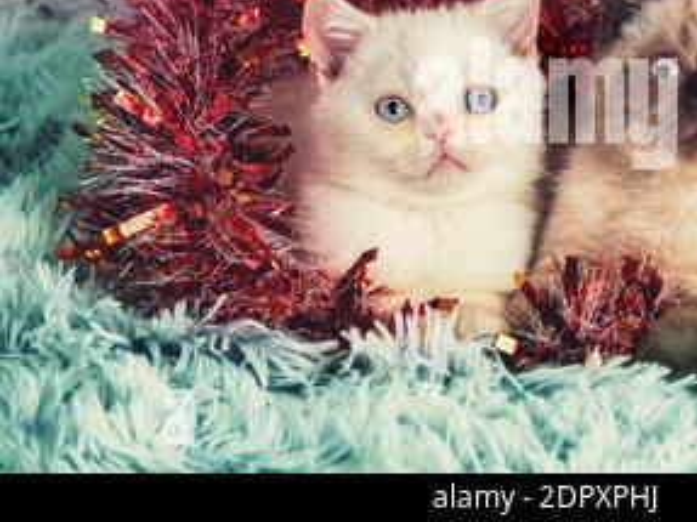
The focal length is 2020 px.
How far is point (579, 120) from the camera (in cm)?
73.0
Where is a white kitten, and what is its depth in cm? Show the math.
Pixel: (423, 146)
Endpoints: (418, 10), (462, 331)
Span in pixels = sqrt((462 - 418)^2 + (331 - 10)^2) = 324 px
Real span ≈ 11.5 cm
Distance from the camera = focal length * real span / span in pixels = 2020 * 11.5 / 324 = 71.7 cm
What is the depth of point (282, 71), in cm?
73.0
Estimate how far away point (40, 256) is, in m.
0.733
